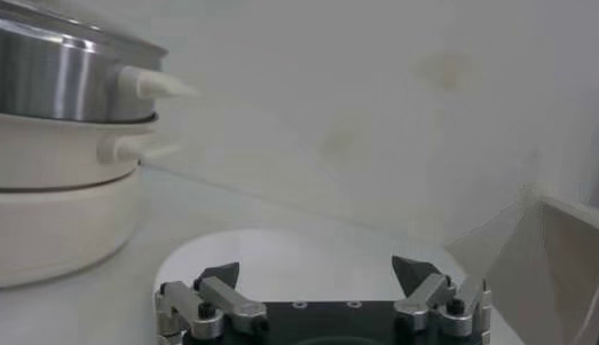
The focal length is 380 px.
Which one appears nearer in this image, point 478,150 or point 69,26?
point 69,26

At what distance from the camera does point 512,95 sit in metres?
0.69

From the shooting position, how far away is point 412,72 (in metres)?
0.68

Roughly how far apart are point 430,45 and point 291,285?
0.50 m

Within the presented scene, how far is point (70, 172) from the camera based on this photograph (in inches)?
12.04

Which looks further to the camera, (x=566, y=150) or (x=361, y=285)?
(x=566, y=150)

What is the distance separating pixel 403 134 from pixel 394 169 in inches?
2.61

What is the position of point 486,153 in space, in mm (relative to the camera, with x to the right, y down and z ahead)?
(350, -36, 704)

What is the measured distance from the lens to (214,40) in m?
0.69

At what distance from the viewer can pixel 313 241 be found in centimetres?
59.0

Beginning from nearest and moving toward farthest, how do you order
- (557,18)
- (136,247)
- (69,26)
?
(69,26)
(136,247)
(557,18)

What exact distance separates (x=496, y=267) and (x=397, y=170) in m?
0.28

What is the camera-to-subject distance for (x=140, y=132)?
1.164 feet

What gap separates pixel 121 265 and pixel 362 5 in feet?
1.85

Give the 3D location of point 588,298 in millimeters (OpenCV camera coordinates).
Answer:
(580, 253, 743)

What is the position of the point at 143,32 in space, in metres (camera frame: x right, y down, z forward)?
(-0.284, -0.254, 0.689)

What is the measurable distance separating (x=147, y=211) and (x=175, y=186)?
136 millimetres

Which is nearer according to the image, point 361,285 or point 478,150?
point 361,285

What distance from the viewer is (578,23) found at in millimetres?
662

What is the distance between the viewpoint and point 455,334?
0.14 meters

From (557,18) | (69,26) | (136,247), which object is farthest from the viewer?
(557,18)

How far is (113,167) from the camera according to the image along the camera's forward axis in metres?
0.34

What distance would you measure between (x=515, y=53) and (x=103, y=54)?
66.8 centimetres
